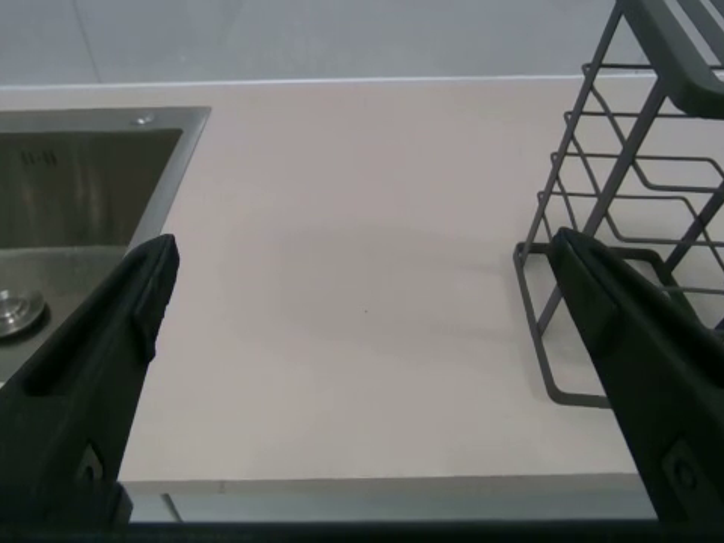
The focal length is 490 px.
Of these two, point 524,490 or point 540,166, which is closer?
point 524,490

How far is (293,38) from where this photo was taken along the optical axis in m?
0.667

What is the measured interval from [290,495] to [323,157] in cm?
35.7

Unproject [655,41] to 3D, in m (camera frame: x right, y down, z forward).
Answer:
(0.127, -0.100, 0.222)

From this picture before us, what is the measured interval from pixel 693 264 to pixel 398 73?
450 mm

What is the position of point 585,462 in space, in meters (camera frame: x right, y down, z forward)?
(0.129, 0.111, 0.290)

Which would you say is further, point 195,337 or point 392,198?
point 392,198

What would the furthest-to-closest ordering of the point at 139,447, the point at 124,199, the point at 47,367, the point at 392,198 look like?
the point at 124,199 → the point at 392,198 → the point at 139,447 → the point at 47,367

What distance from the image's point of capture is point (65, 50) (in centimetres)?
65.7

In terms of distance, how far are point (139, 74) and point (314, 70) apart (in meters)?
0.252

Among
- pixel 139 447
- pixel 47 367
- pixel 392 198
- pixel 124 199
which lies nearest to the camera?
pixel 47 367

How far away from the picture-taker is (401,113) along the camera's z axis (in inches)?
24.03

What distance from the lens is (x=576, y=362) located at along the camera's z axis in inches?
13.23

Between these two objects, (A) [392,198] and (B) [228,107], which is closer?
(A) [392,198]

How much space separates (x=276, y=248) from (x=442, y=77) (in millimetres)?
422

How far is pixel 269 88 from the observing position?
0.669 metres

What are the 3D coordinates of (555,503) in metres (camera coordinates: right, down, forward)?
(0.119, 0.144, 0.308)

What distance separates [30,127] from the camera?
585 millimetres

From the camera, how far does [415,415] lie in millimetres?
304

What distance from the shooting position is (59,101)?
65.2 cm

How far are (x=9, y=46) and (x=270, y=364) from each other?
654mm

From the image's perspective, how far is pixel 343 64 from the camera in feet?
2.269

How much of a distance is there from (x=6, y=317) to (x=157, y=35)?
1.363 feet
